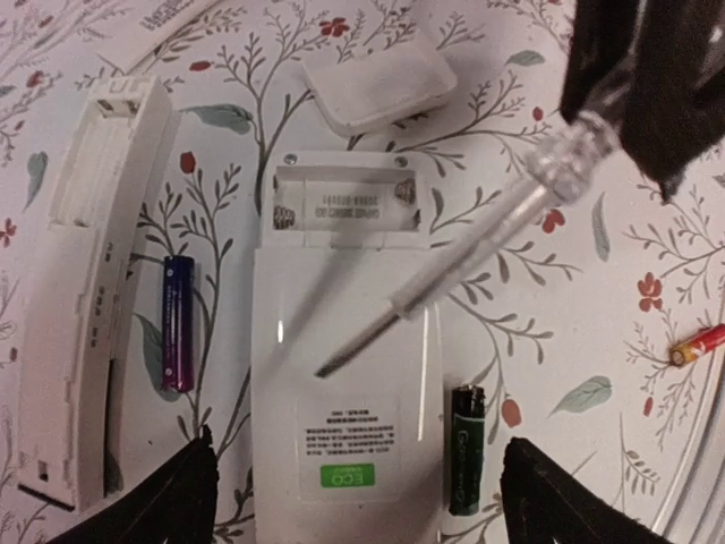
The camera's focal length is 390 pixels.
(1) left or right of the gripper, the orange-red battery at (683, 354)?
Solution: right
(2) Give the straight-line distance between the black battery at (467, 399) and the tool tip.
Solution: 0.039 m
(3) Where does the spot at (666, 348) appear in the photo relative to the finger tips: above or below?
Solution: above
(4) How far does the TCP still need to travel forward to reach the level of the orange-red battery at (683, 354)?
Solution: 0.033 m
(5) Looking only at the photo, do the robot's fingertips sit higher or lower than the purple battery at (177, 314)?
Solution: lower
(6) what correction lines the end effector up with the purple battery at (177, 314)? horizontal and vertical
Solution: 0.057 m to the left and 0.026 m up
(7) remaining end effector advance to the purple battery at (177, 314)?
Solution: 0.031 m
